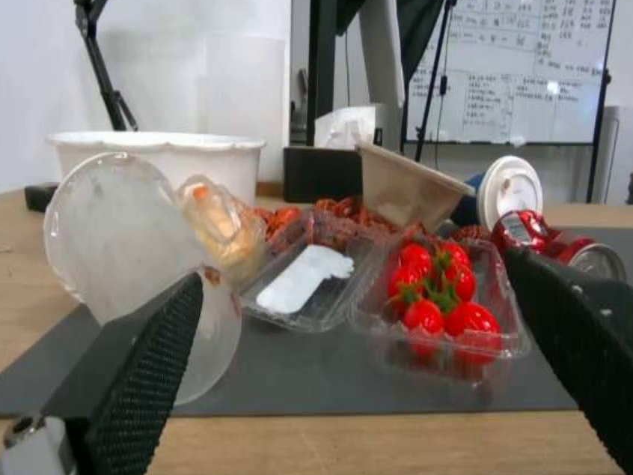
Tell me how far into the scene the surface at 221,103 sits, measured from the camera. (Unit: cm) -> 70 centimeters.
Which is farther away in this picture, the surface at 498,40 or the surface at 52,77? -> The surface at 498,40.
From the camera's point of view, which is nearer: the surface at 407,140 or the surface at 173,437? -> The surface at 173,437.
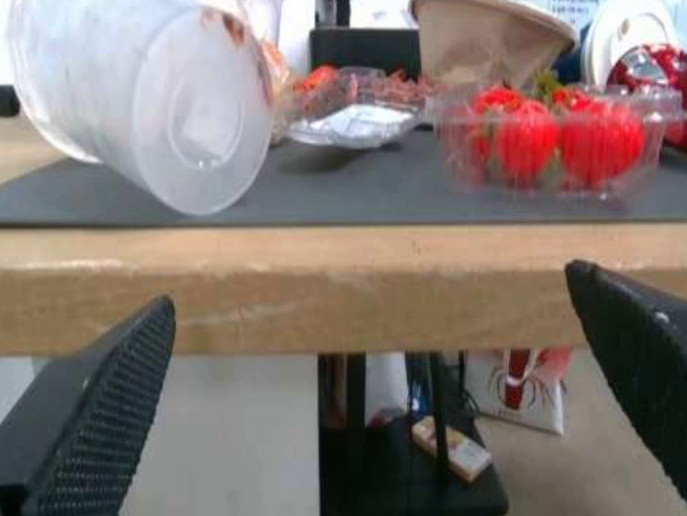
Tell me how far into the scene the surface at 640,363 sits, measured from the camera. (Unit: cm) -> 9 centimeters.
Which is farther away in this picture, the surface at 324,444 or the surface at 497,263? -> The surface at 324,444.
From the camera's point of view, which is nearer: the surface at 653,320 or the surface at 201,382? -> The surface at 653,320.
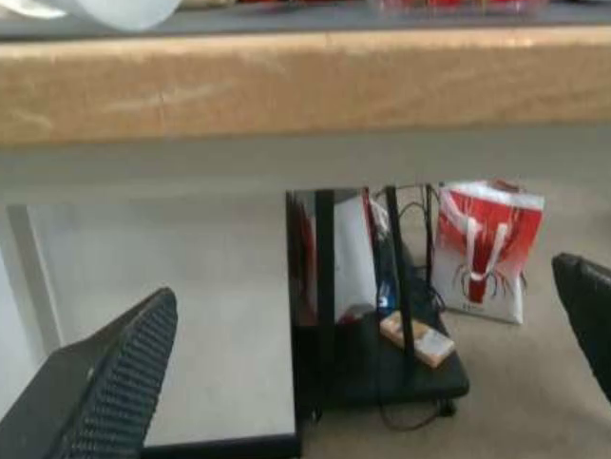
Tell me how far into the scene the surface at 91,181 sits, measured from the camera. (Unit: cm) -> 17 centimeters.
Which is farther away in this picture, the surface at 334,321 or the surface at 537,124? -> The surface at 334,321.
From the camera's point of view, which is nearer: the surface at 605,232 or the surface at 515,389? -> The surface at 515,389.
